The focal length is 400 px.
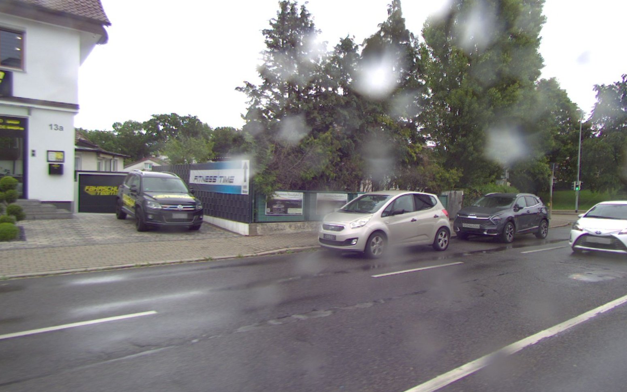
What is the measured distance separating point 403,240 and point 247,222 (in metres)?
4.64

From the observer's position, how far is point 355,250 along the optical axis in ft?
31.6

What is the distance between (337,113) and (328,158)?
1647 millimetres

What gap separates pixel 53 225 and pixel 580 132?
220 ft

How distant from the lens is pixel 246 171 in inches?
473

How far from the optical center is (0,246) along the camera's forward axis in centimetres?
830

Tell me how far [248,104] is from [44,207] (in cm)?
713

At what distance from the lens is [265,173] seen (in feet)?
40.9

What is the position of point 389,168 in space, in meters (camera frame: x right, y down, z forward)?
(3.01, -1.07, 15.80)

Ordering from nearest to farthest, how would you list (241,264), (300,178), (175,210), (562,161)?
(175,210) → (241,264) → (300,178) → (562,161)

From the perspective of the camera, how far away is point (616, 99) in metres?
52.2

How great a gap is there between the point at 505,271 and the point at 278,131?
1007 centimetres

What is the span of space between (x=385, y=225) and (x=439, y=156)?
9871 mm

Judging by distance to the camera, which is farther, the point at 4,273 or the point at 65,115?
the point at 65,115

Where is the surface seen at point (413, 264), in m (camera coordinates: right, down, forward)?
(2.14, 1.40, 8.53)

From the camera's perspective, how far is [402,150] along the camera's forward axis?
17265mm

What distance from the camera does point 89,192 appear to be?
2078 cm

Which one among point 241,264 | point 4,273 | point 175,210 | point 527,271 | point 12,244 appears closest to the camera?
point 4,273

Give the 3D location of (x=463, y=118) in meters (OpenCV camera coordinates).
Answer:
(7.04, -3.50, 18.77)

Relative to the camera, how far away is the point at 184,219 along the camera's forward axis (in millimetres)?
11500

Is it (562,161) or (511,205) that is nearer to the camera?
(511,205)

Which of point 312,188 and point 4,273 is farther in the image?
point 312,188

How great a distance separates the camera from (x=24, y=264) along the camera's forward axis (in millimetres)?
7139
